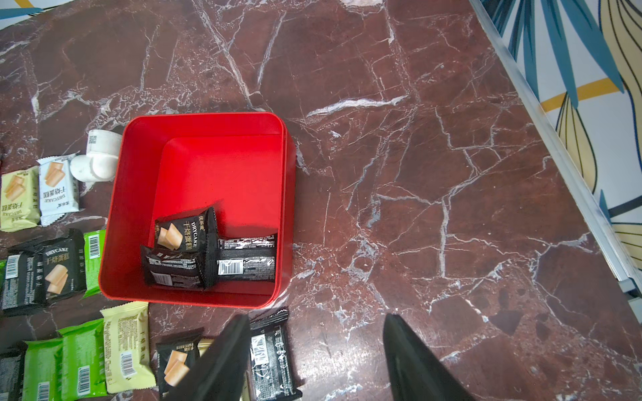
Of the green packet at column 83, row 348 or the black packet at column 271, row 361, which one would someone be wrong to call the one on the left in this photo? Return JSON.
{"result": "the black packet"}

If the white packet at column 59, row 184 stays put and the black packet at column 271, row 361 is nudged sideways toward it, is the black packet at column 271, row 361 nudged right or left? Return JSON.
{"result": "left"}

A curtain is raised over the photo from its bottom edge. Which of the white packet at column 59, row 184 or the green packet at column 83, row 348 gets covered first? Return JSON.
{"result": "the green packet"}

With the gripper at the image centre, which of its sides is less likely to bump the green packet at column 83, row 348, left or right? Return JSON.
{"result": "right"}

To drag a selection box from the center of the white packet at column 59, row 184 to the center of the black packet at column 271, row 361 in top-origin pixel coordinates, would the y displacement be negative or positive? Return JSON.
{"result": "positive"}

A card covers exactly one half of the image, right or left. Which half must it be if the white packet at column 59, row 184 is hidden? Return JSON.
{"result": "left"}

